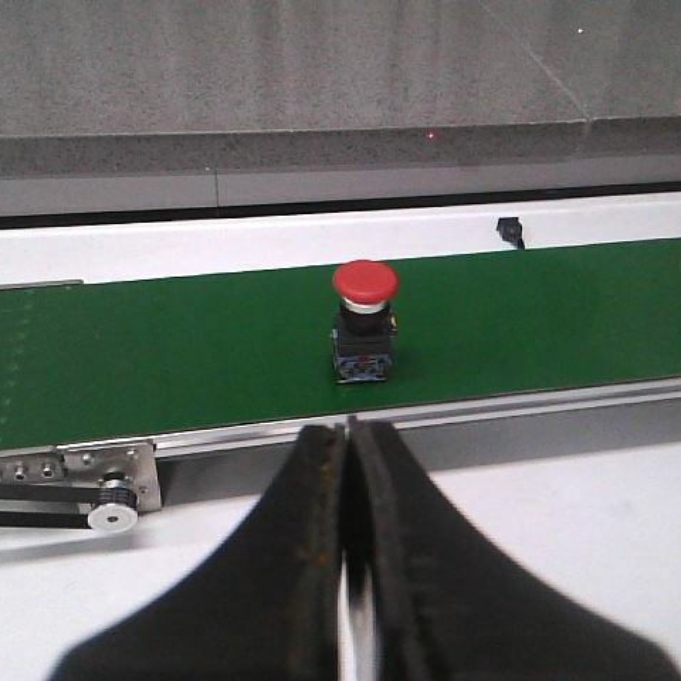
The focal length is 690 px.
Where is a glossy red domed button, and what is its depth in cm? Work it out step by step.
Location: (368, 283)
Opposite edges: (334, 282), (397, 282)
Size in the image = 397 - 334 = 63 px
Actual size ≈ 3.8 cm
Depth = focal length * actual size / size in the image = 690 * 3.8 / 63 = 41.6 cm
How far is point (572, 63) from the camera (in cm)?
79.0
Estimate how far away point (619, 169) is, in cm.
74.7
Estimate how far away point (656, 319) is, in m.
0.49
